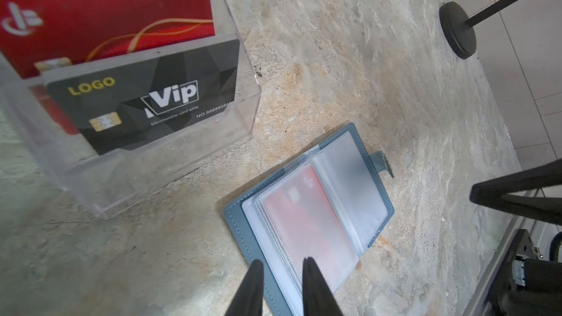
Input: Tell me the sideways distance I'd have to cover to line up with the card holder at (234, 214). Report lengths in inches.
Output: 1.2 to the left
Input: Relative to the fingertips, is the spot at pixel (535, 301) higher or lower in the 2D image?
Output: lower
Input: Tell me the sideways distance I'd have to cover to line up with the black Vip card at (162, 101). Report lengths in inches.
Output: 2.5 to the left
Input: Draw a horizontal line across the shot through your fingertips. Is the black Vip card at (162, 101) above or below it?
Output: above
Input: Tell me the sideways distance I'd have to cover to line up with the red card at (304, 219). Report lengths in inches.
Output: 0.8 to the right
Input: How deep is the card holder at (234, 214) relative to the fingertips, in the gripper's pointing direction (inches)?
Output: 2.0
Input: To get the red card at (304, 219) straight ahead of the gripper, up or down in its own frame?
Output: down
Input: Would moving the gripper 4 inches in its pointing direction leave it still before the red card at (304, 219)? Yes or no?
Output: no
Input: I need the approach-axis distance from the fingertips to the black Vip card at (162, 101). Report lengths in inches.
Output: 2.1
